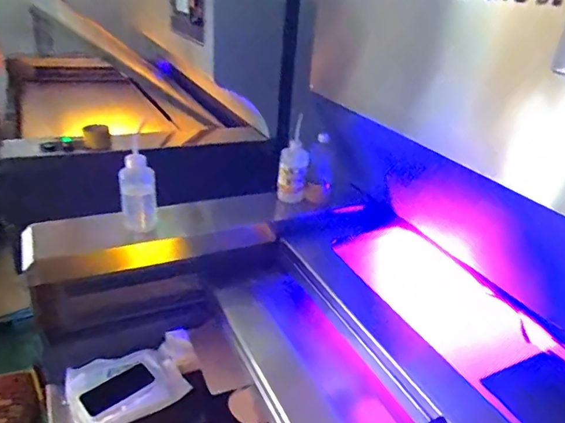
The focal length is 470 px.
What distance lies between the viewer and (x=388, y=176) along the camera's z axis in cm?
129.2

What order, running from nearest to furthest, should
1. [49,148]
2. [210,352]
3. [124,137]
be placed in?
[210,352] → [49,148] → [124,137]

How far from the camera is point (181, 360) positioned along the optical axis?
1126 mm

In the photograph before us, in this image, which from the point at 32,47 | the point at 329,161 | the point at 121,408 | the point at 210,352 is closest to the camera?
the point at 121,408

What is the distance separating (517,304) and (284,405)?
621mm

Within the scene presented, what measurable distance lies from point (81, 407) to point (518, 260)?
1038 mm

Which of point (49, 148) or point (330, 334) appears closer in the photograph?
point (330, 334)

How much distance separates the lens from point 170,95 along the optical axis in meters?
1.695

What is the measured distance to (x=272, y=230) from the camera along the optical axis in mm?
1175

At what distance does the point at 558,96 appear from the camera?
231.6cm

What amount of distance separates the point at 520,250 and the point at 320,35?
2.481 feet

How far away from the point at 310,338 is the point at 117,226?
0.528 m

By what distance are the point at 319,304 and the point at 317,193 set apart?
328 millimetres

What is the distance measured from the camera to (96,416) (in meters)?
0.991

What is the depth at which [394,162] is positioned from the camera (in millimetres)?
1268

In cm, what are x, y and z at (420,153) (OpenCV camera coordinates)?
(37.2, -15.5, 122.9)

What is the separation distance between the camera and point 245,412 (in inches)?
40.20

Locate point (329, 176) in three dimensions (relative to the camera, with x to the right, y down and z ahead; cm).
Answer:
(13.0, -9.6, 128.9)

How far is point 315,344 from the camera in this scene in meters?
1.156

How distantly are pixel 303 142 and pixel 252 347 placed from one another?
54.5cm

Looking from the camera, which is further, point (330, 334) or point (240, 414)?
point (330, 334)

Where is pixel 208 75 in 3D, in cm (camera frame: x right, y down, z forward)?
(-27.8, -51.5, 179.3)

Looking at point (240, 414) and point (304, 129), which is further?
point (304, 129)
